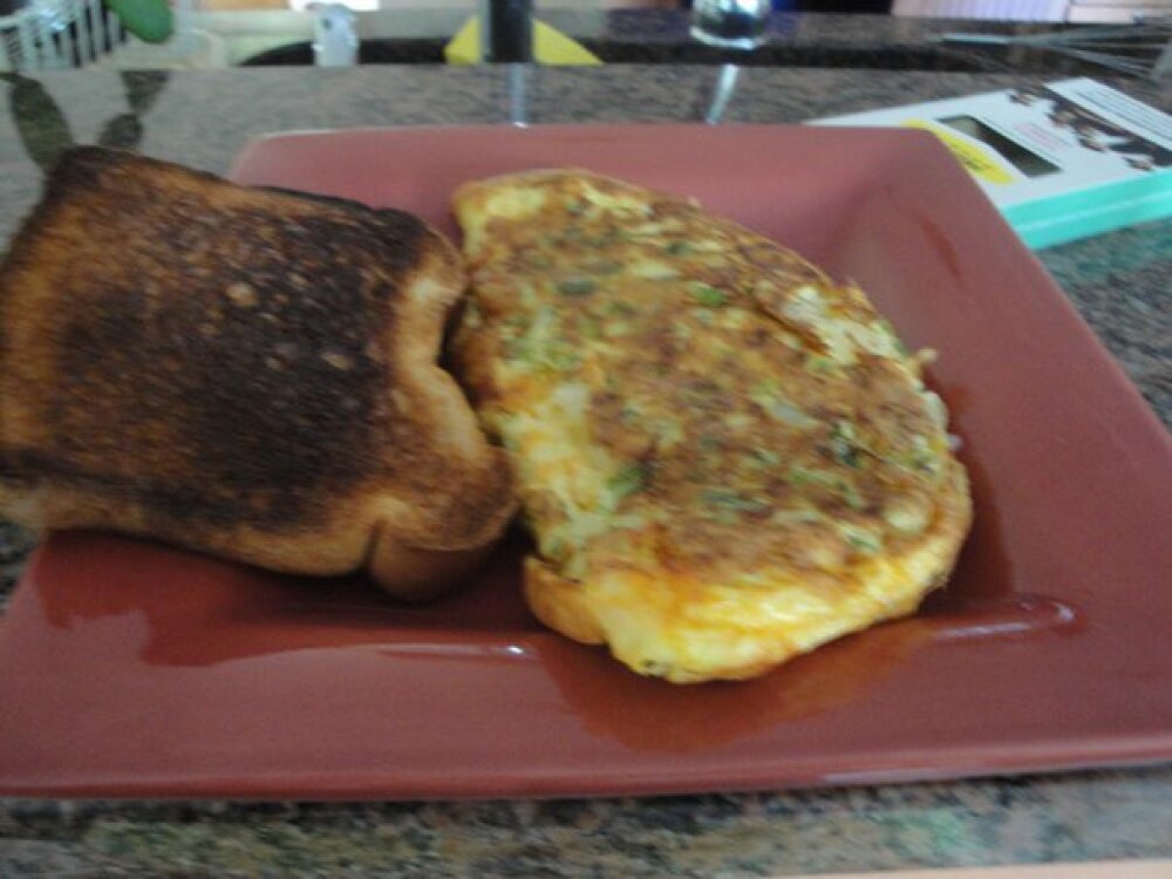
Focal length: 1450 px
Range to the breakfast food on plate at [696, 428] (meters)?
About 0.359 meters
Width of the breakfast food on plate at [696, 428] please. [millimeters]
About 111 millimeters
